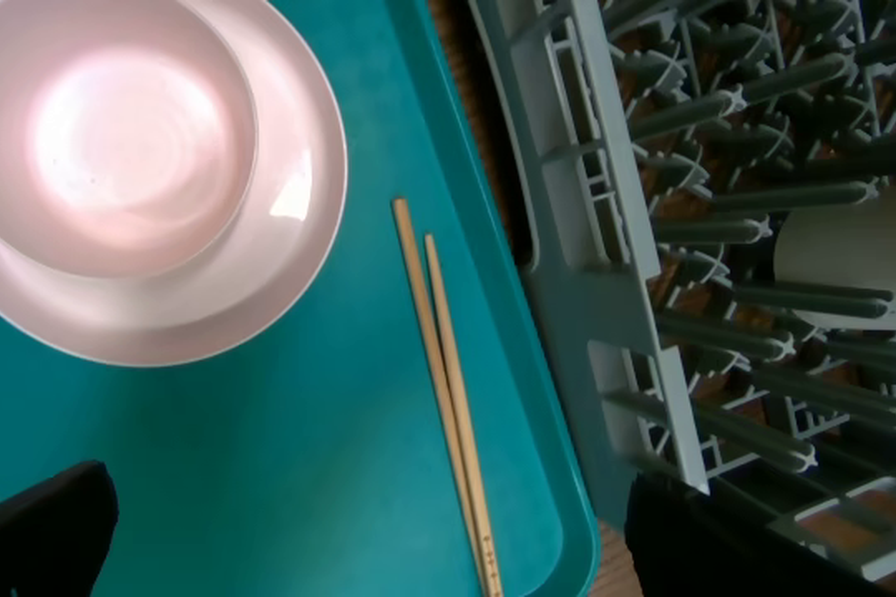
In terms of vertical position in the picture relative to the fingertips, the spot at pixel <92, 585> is further down.
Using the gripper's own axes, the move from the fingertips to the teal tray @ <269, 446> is 2.2 inches to the left, 4.9 inches down and 6.0 inches forward.
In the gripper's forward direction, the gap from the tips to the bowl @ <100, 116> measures 7.5 inches.
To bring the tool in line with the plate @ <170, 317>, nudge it left.
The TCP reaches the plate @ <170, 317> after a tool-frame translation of 3.9 inches to the left, 2.1 inches down and 6.5 inches forward.
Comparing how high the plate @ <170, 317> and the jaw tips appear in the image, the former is higher.
